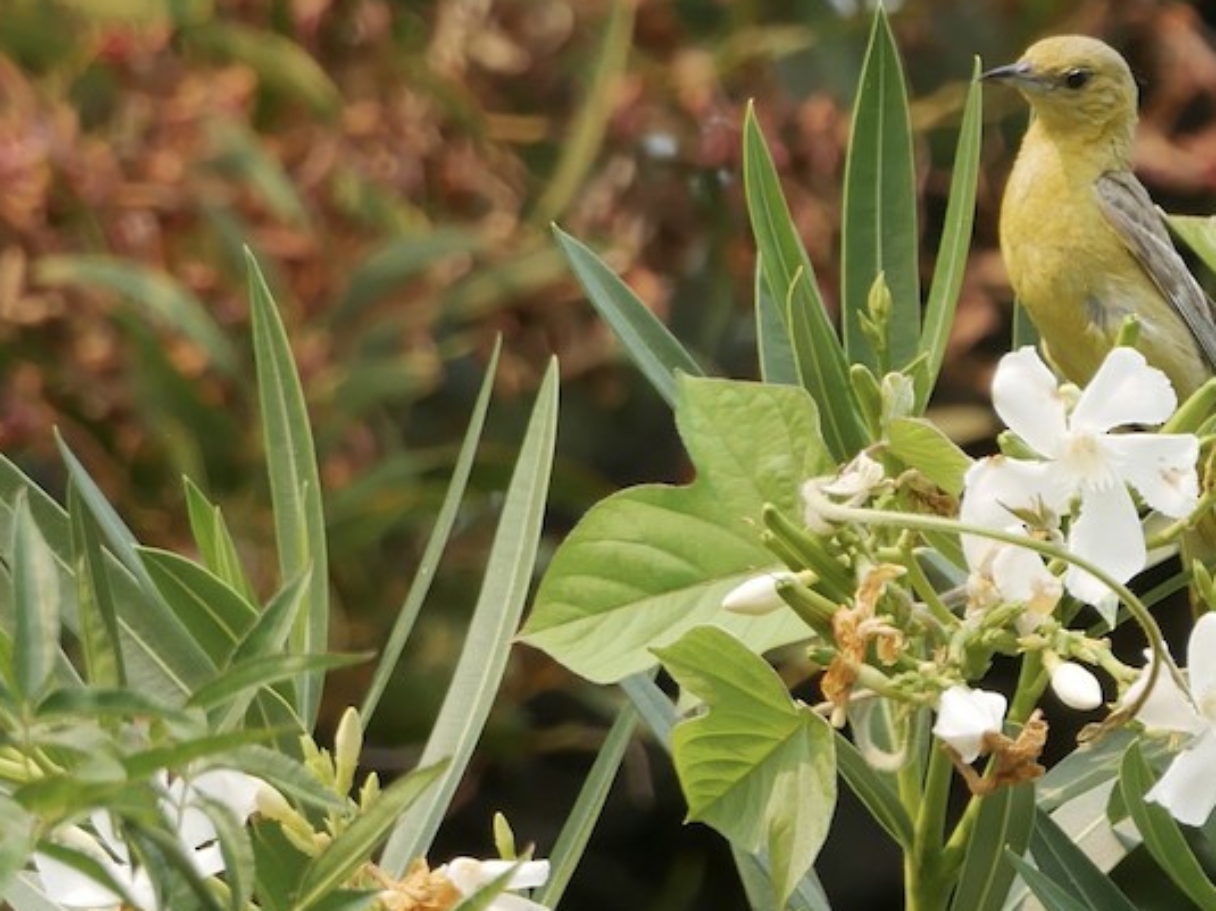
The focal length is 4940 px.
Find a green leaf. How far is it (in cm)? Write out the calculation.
Position in the image: (482, 630)
Endpoints: (401, 871), (553, 362)
Apparent size = √((553 - 401)² + (871 - 362)²) = 531 px
Actual size ≈ 12.0 cm
Distance from the camera = focal length · actual size / apparent size = 4940 · 12.0 / 531 = 111.6 cm
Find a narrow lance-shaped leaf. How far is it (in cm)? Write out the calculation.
Position in the image: (289, 480)
Endpoints: (246, 251), (317, 714)
Apparent size = √((317 - 246)² + (714 - 251)²) = 468 px
Actual size ≈ 10.6 cm
Distance from the camera = focal length · actual size / apparent size = 4940 · 10.6 / 468 = 111.9 cm
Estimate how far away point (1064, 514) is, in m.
0.997
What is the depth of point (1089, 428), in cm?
99.6
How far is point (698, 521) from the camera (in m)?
1.040
